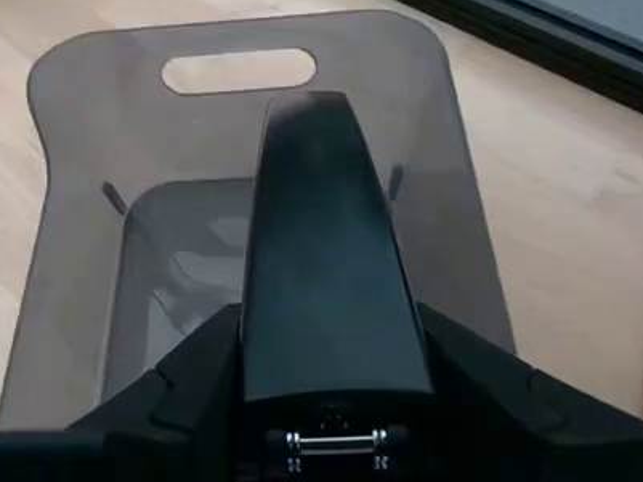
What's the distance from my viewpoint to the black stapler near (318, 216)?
Approx. 11 cm.
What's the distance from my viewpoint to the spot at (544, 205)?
Approx. 23 cm.
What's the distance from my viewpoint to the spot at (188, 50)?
Approx. 18 cm.
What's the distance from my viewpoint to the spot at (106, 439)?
Approx. 4 cm.
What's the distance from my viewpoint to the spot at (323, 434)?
Approx. 8 cm.
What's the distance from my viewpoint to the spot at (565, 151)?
Approx. 25 cm.
